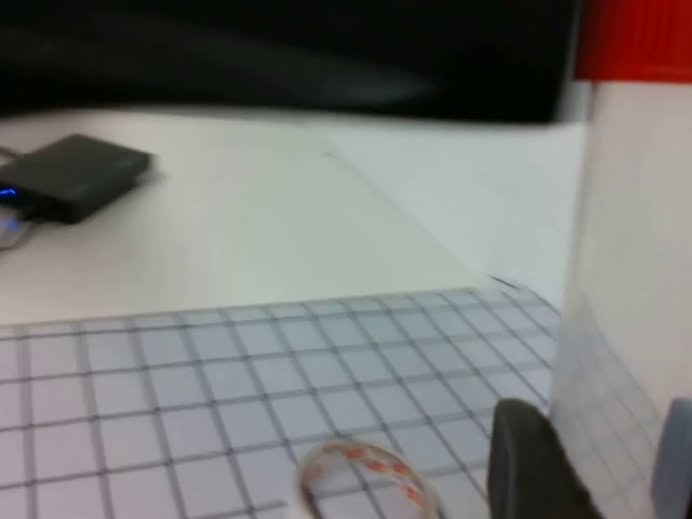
> For the log: distance between the surface at (x=103, y=223) and the tape roll at pixel (x=363, y=471)?
42.8 cm
> Tell me the distance from the camera to the surface at (x=477, y=181).
78.3 cm
> Distance of the tape roll at pixel (x=363, y=471) from the lens?
45.8 cm
